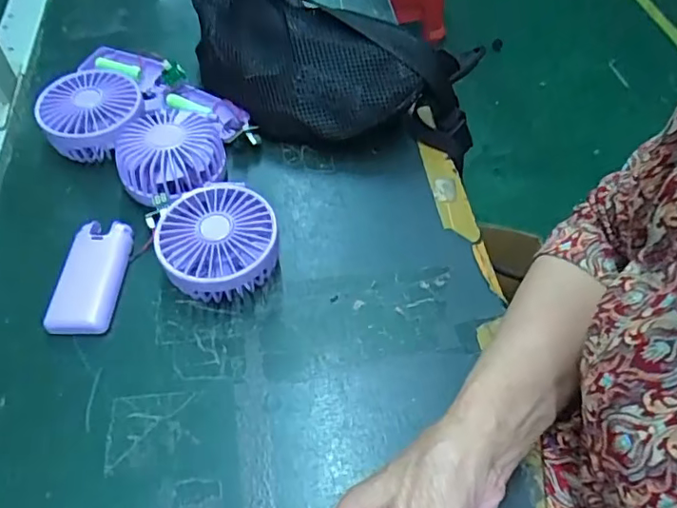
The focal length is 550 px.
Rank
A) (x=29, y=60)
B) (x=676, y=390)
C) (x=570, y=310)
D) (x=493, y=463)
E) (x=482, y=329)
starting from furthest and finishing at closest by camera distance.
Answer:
(x=29, y=60), (x=482, y=329), (x=570, y=310), (x=493, y=463), (x=676, y=390)

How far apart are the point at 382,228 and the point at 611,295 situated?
0.651 feet

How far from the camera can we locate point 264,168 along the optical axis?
1.635 feet

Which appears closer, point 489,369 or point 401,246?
point 489,369

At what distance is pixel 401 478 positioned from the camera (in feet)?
0.90

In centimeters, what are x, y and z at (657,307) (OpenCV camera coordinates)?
(15.1, 2.5, 25.8)

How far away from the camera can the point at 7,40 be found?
0.58 m

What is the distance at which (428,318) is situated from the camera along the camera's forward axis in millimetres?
407

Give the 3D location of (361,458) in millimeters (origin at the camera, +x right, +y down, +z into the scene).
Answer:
(15, 128, 350)

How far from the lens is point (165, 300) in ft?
1.35

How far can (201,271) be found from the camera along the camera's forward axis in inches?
15.51

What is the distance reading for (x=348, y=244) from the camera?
446 mm

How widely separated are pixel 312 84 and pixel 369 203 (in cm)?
11.5

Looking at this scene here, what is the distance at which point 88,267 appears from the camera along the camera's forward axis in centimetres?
41.6

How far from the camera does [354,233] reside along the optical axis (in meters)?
0.45

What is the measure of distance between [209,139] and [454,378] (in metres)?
0.27

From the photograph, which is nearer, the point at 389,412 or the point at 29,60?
the point at 389,412

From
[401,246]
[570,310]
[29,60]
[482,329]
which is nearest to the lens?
[570,310]

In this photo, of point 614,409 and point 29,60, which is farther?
point 29,60

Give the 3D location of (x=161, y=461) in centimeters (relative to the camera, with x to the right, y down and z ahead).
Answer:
(-11.0, 12.9, 34.9)

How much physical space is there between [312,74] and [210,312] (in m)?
0.22

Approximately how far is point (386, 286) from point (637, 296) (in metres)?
0.19

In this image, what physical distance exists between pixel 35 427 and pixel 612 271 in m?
0.39
